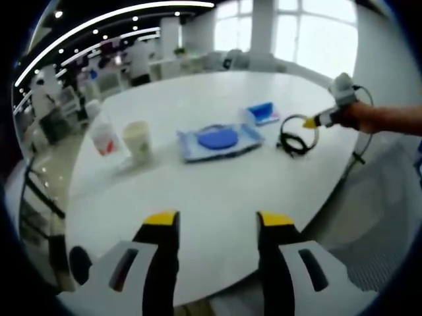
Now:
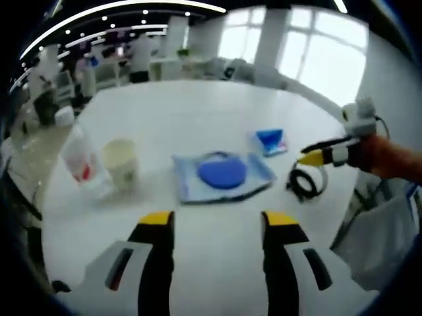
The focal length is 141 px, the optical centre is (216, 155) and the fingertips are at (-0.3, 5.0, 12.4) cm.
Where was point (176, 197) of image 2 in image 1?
[181, 160]
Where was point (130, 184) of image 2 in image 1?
[145, 155]
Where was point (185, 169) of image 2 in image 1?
[187, 139]
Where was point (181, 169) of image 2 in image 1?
[184, 139]
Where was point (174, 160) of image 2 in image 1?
[178, 134]
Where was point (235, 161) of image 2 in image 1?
[228, 130]
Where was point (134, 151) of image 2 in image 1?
[147, 127]
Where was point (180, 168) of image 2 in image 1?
[184, 138]
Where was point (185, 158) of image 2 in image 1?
[187, 132]
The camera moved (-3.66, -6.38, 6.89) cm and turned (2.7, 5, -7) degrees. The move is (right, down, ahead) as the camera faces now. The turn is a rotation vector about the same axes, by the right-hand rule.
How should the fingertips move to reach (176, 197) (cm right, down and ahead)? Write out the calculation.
Match in image 1: (181, 160)
Lens distortion: too large to triangulate
Depth ≈ 24.1 cm
Right of the camera ≈ -7.3 cm
Down from the camera ≈ 7.7 cm
Offset = (right, down, depth) - fingertips = (-7.3, 7.7, 24.1) - (-0.3, 5.0, 12.4) = (-7.0, 2.7, 11.7) cm
Would the fingertips close on that exact spot? no
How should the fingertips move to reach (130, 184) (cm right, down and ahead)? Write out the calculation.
Match in image 1: (145, 155)
Lens distortion: too large to triangulate
Depth ≈ 20.8 cm
Right of the camera ≈ -15.0 cm
Down from the camera ≈ 5.1 cm
Offset = (right, down, depth) - fingertips = (-15.0, 5.1, 20.8) - (-0.3, 5.0, 12.4) = (-14.7, 0.1, 8.4) cm
Would the fingertips close on that exact spot? no
